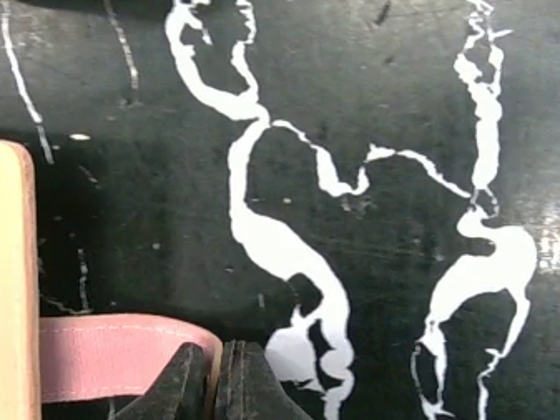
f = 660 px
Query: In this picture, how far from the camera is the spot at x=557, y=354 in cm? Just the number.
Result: 13.6
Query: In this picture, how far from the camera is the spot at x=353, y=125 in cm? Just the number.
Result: 13.9
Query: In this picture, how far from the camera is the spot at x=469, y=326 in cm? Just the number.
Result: 14.0
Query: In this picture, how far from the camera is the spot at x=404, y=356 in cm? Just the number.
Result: 14.5
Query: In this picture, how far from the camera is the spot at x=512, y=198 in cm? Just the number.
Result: 13.3
